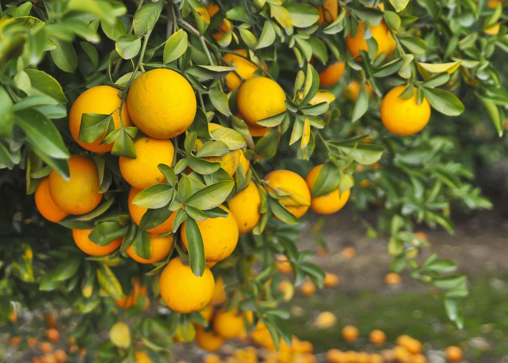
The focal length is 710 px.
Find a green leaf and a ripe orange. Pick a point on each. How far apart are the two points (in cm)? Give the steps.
Green leaf: pixel (195, 247), depth ≈ 79.8 cm
Ripe orange: pixel (161, 103), depth ≈ 77.6 cm
Difference in the image plane ≈ 16.2 cm
Depth difference = 79.8 - 77.6 = 2.2 cm
Total distance = sqrt(difference in the image plane^2 + depth difference^2) = sqrt(16.2^2 + 2.2^2) = 16.3 cm
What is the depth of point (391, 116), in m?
1.00
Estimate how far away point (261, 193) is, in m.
0.92
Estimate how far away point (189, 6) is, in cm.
86.0
